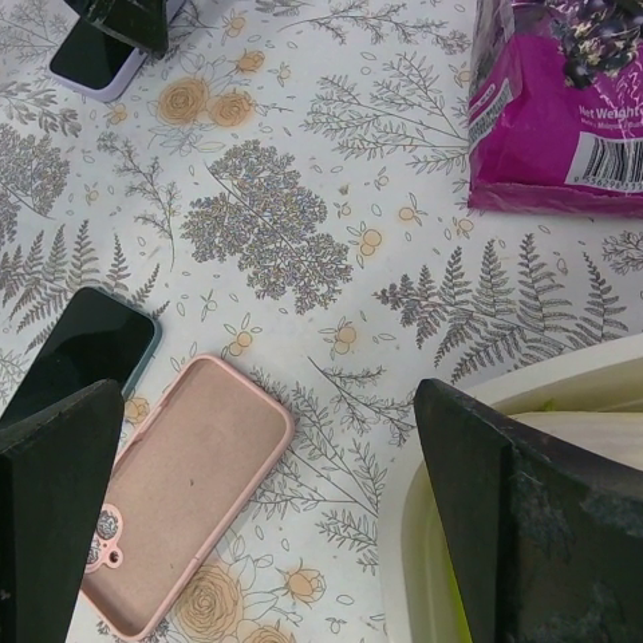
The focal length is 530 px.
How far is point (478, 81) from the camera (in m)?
0.269
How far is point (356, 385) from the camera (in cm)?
28.8
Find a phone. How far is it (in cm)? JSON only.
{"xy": [102, 340], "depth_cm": 33.2}
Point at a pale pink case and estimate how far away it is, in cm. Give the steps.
Location: (216, 434)
Edge pixels: (92, 602), (251, 384)
Size in pixels = sqrt((251 - 92)^2 + (602 - 384)^2) = 270 px
True size: about 15.1 cm
Distance = focal length * true size / size in pixels = 530 * 15.1 / 270 = 29.6 cm
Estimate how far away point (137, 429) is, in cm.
30.9
